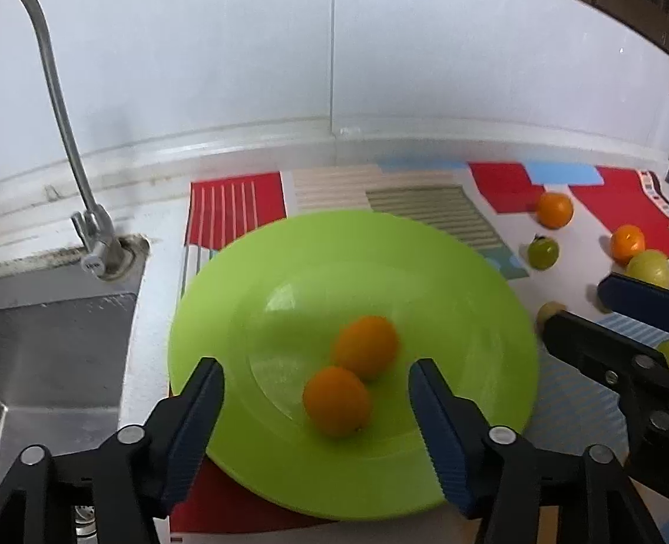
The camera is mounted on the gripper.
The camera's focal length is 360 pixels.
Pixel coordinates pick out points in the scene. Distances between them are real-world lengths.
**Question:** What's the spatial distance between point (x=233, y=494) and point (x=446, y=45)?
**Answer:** 40.7 cm.

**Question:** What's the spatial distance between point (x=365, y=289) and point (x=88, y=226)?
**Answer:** 22.8 cm.

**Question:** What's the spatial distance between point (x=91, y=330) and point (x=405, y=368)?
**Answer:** 23.7 cm.

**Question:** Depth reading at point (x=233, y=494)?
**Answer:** 14.3 cm.

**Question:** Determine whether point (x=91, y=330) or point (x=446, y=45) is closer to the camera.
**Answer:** Point (x=91, y=330).

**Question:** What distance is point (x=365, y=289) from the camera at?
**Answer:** 24.5 cm.

